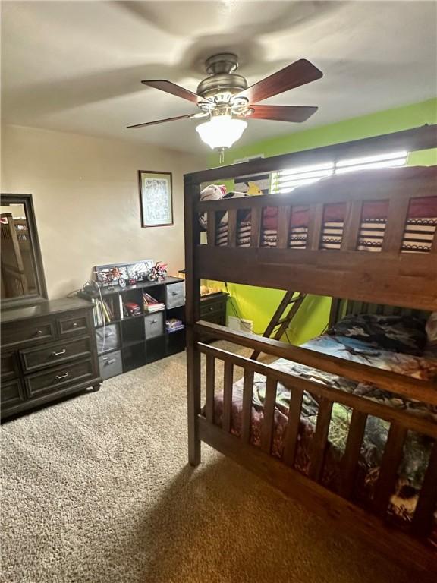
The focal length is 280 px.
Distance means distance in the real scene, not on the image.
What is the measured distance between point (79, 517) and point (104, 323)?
1596 mm

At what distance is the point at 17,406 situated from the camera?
2.20 m

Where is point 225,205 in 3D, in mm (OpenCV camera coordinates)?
(32, -379, 1230)

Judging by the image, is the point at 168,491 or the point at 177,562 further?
the point at 168,491

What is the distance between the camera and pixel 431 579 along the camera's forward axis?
3.40 feet

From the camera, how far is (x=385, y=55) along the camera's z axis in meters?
1.42

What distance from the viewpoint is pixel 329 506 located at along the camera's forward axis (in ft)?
3.94

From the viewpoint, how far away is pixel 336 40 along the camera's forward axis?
130cm

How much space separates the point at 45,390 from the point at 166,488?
53.6 inches

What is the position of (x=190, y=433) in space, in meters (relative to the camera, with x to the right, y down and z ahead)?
(-0.17, 0.90, 1.76)

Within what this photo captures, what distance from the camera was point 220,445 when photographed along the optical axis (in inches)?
63.7

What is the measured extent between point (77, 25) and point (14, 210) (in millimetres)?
1793

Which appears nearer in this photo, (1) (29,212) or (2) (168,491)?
(2) (168,491)

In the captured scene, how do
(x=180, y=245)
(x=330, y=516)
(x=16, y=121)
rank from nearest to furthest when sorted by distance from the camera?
(x=330, y=516) < (x=16, y=121) < (x=180, y=245)

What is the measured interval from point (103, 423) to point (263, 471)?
1.37 m

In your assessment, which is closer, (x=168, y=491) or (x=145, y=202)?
(x=168, y=491)

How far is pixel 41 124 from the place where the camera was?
2.34 metres

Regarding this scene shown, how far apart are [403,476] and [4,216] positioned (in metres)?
3.14

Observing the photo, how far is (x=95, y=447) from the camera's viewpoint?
196 centimetres

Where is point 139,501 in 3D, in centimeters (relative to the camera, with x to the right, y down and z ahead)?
(-44, 119, 158)

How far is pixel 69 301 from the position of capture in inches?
102

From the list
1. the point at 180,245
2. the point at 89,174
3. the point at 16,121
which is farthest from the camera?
the point at 180,245

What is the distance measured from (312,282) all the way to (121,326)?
2307mm
